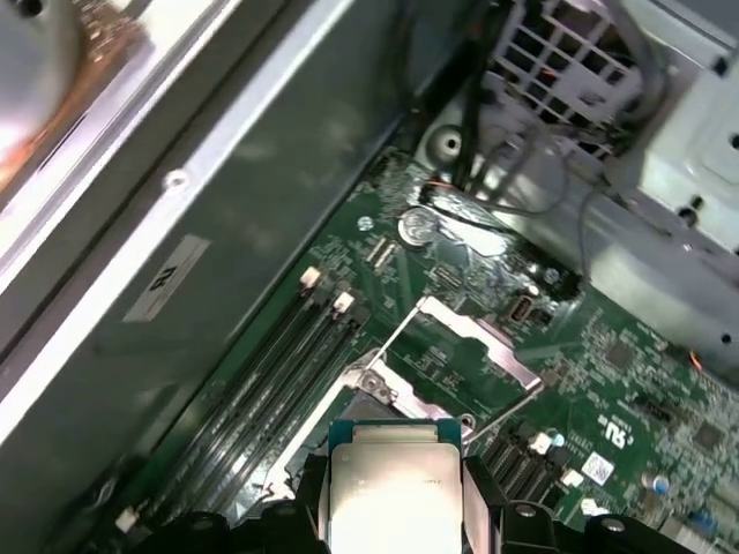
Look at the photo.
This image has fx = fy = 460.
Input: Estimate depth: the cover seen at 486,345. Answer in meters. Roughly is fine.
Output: 0.23 m
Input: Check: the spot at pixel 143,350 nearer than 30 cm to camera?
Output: Yes
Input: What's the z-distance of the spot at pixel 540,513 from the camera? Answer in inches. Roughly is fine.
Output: 4 in
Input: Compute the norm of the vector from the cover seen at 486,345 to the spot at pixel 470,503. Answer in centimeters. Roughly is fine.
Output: 11 cm
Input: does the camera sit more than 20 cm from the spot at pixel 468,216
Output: Yes
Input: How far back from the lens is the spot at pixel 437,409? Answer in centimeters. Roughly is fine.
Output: 22 cm
